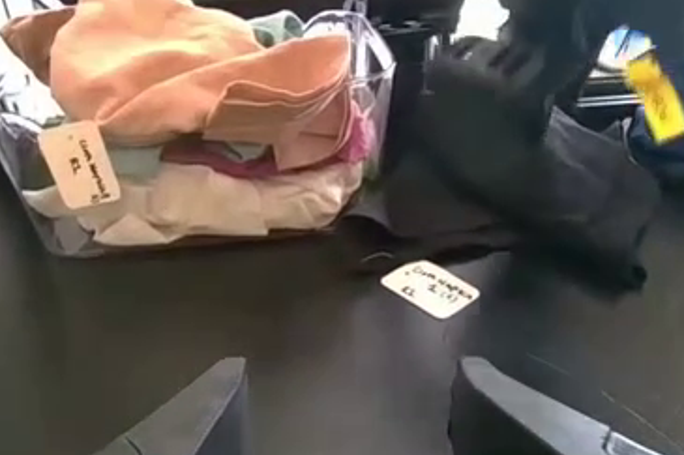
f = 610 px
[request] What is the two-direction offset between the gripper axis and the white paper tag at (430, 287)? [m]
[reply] Right: 0.068m, down: 0.074m.
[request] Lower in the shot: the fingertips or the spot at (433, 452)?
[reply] The spot at (433, 452).
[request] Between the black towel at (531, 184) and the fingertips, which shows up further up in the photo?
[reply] The black towel at (531, 184).
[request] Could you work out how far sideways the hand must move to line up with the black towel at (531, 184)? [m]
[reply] Right: 0.142m.
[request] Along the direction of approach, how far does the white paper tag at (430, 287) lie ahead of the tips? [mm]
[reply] Roughly 237mm.
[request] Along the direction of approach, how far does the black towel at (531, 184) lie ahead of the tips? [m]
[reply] Roughly 0.295m.
